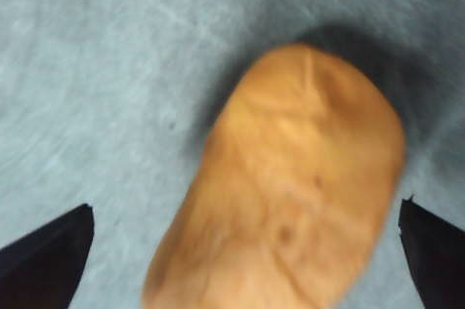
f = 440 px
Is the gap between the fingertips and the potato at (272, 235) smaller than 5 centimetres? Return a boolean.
True
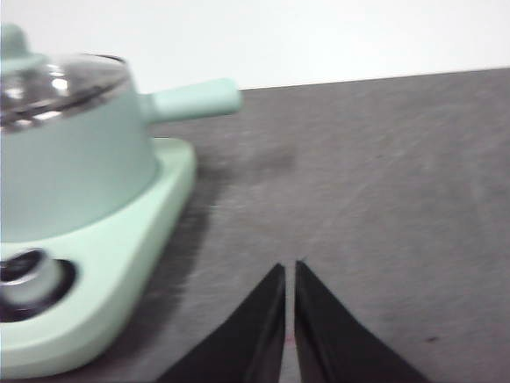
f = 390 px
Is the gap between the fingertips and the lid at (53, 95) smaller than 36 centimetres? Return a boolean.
True
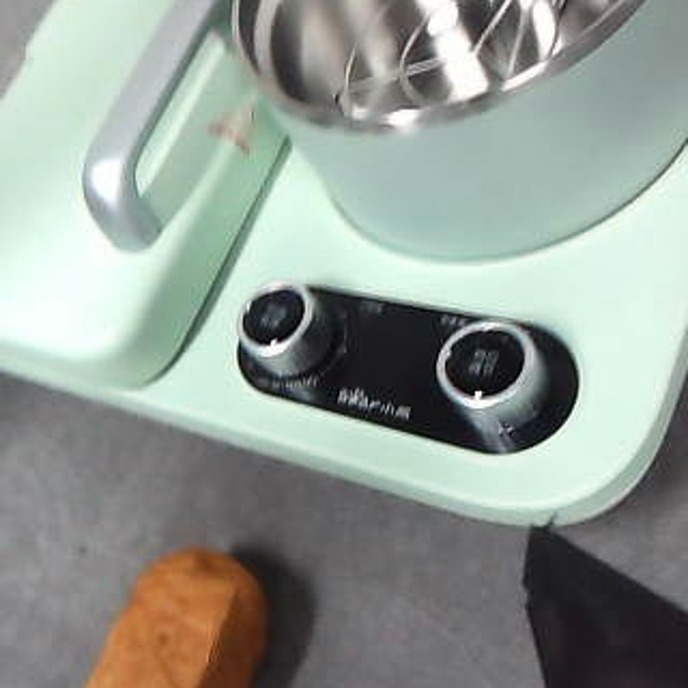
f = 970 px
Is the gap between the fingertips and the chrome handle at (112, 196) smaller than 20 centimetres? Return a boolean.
False
